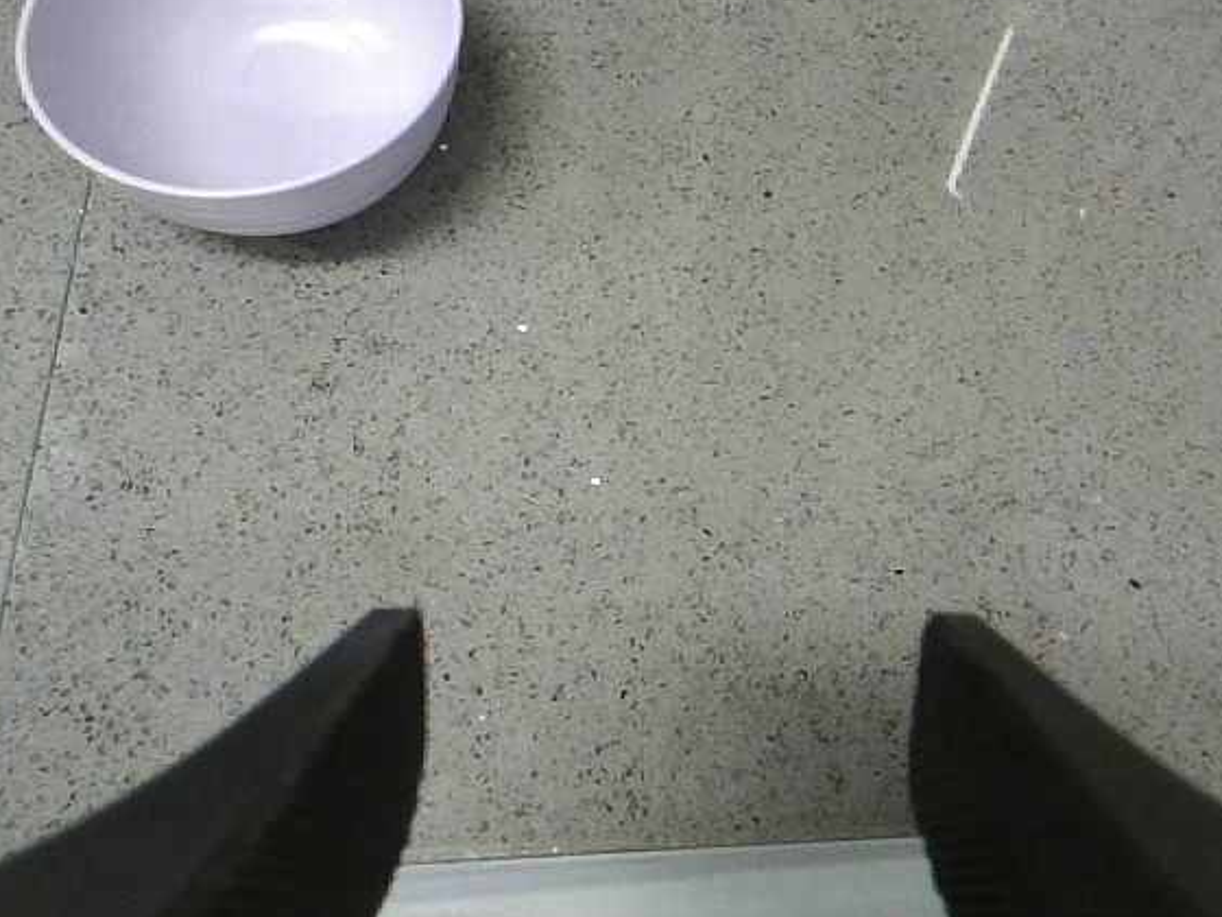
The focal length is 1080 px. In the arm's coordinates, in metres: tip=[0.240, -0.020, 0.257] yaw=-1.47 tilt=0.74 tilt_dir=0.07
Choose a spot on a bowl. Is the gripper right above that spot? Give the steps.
Bowl: at (245, 66)
Where the gripper would land: (640, 783)
Offset right in the image ≈ -0.146 m
Offset up in the image ≈ 0.240 m
Image right, in the arm's axes = (cos(yaw), sin(yaw)) = (cos(-1.47), sin(-1.47)) = (0.101, -0.995)
Image up, in the arm's axes = (-sin(yaw), cos(yaw)) = (0.995, 0.101)
Move = offset right · image right + offset up · image up = -0.146 · (0.101, -0.995) + 0.240 · (0.995, 0.101) = (0.224, 0.170) m
New position = tip + move = (0.240, -0.020) + (0.224, 0.170) = (0.464, 0.150) m
Distance to move = √(0.224² + 0.170²) = 0.281 m
Lined up (within 0.02 m)? 0.281 ≥ 0.02, so no
